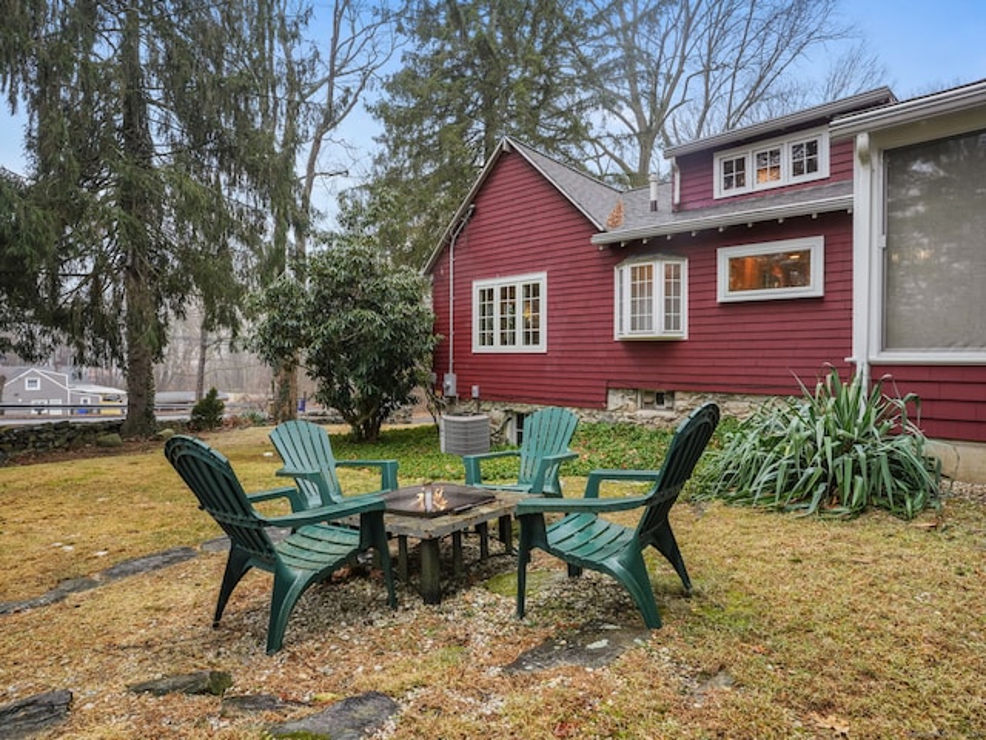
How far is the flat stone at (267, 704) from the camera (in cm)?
195.4
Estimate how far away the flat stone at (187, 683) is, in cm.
210.5
